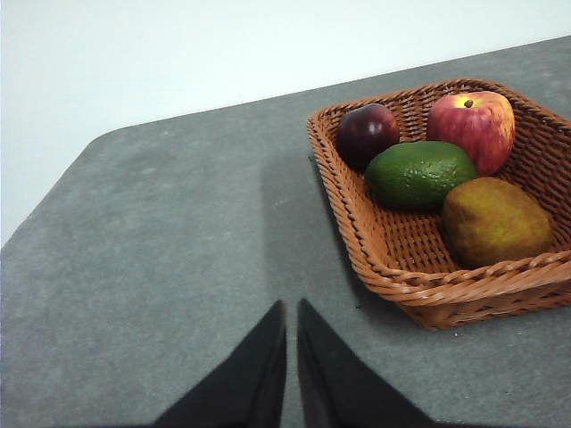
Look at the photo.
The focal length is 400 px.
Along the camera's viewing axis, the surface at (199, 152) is 56 centimetres out.
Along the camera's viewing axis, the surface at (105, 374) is 27 centimetres out.
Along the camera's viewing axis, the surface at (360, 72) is 70 centimetres out.
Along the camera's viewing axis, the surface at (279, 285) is 31 centimetres out.
